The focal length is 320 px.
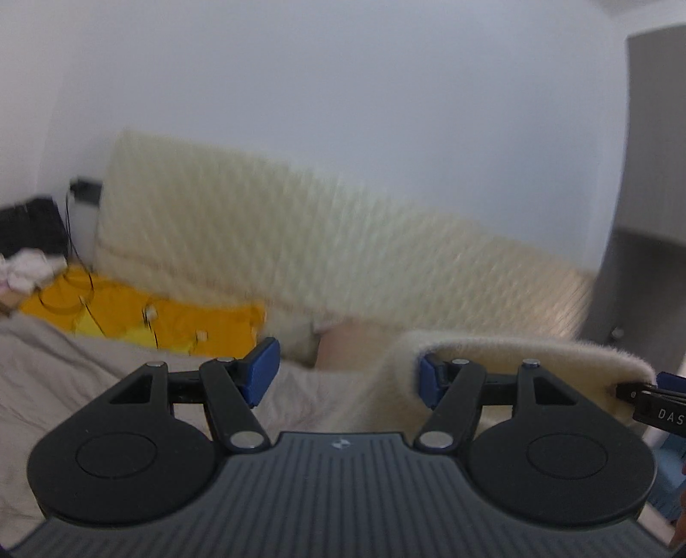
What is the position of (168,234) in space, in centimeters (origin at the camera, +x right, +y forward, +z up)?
(-49.5, 80.6, 10.4)

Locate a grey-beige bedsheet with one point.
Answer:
(64, 378)

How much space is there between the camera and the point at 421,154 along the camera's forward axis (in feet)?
3.057

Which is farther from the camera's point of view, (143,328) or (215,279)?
(215,279)

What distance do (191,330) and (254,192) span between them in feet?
1.311

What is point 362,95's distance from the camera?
2.864 ft

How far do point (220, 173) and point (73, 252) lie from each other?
64.4cm

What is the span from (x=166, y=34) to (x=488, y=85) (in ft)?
3.691

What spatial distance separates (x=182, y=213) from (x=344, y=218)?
1.493 ft

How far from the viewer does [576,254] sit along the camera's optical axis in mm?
1091

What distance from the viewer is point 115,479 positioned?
39mm

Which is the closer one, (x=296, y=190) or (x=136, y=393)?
(x=136, y=393)

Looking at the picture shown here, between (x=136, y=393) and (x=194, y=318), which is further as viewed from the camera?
(x=194, y=318)

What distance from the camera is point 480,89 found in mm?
900

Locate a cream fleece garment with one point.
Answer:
(528, 347)

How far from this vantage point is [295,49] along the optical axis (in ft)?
2.671

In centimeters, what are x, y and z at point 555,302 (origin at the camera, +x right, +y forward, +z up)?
(78.7, 100.0, -11.7)

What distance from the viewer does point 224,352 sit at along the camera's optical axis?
0.726 meters

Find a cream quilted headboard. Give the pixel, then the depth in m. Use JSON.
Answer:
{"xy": [274, 239], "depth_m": 0.850}

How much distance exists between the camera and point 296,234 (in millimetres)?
857
